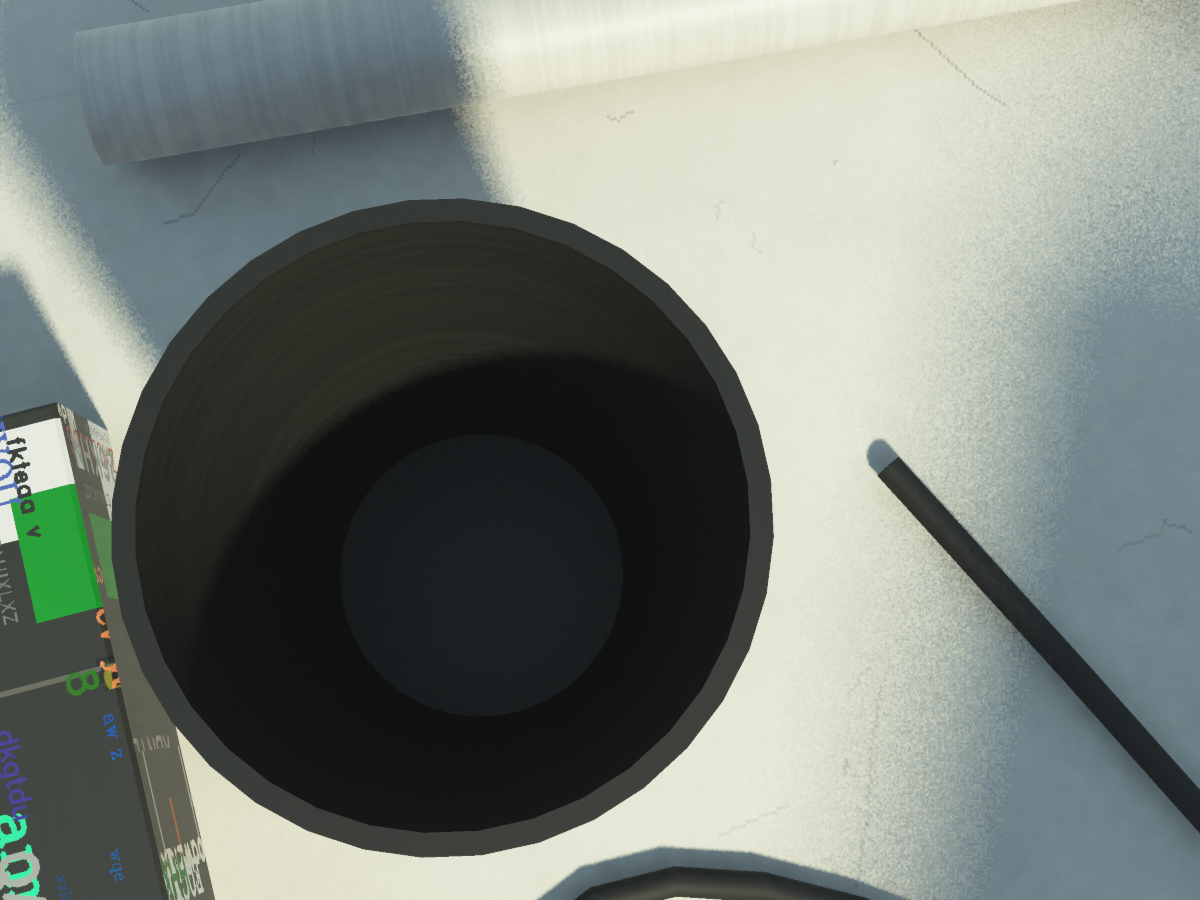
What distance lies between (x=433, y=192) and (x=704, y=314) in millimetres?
57

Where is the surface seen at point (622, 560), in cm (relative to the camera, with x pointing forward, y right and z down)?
(32.2, 0.4, 2.1)

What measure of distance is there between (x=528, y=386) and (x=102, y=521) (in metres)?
0.080

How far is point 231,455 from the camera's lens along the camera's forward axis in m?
0.250

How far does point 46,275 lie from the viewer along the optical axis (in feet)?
1.089

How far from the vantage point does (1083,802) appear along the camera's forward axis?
32.3cm

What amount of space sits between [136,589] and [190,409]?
0.026m

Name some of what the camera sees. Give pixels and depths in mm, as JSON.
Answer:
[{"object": "cup", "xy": [442, 528], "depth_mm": 323}]

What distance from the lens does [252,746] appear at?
0.222 metres

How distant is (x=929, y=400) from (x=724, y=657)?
0.425 feet

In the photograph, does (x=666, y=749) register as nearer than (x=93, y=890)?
Yes

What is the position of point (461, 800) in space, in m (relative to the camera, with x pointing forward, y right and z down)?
(0.234, -0.019, 0.047)

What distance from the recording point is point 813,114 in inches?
13.37

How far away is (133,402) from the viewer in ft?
1.079

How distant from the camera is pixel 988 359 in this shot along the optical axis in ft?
1.095

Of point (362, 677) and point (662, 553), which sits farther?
point (362, 677)

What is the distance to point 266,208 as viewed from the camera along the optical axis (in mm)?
335

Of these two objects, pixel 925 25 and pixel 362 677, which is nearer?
pixel 362 677
